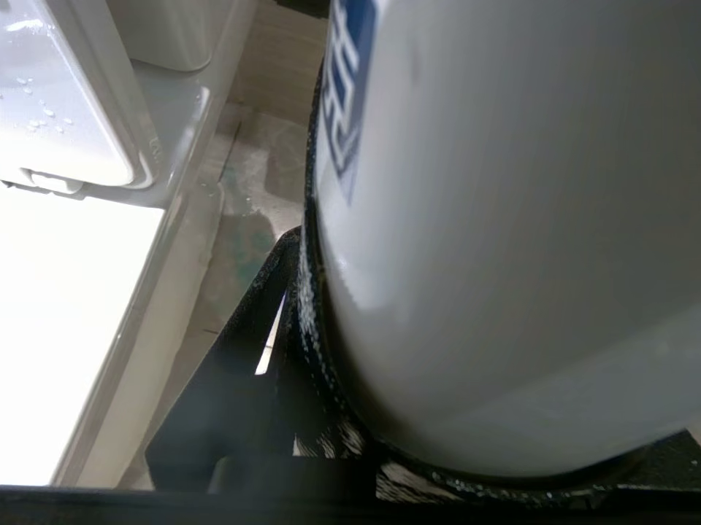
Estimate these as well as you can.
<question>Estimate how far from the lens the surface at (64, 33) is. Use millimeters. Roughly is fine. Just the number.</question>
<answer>178</answer>
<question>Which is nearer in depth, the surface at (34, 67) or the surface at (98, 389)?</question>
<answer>surface at (34, 67)</answer>
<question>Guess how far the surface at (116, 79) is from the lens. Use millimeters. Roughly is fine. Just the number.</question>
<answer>208</answer>
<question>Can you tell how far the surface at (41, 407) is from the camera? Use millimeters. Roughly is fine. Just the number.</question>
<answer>272</answer>
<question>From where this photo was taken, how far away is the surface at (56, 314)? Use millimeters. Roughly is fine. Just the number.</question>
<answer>284</answer>
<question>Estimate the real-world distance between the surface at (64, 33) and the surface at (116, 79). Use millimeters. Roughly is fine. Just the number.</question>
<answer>31</answer>
